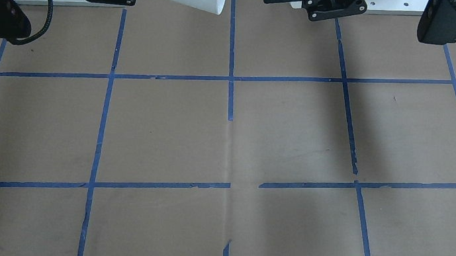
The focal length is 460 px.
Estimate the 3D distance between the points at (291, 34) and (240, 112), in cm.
23.2
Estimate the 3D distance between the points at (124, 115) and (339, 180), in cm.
44.0
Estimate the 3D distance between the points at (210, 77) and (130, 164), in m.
0.24
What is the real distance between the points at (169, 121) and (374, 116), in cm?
41.4
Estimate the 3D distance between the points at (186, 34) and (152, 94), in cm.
17.1
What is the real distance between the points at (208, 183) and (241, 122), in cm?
14.2
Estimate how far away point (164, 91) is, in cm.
94.5
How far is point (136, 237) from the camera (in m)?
0.80
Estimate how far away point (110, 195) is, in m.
0.83
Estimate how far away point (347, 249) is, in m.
0.80
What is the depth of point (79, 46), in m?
0.99
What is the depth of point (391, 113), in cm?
94.4
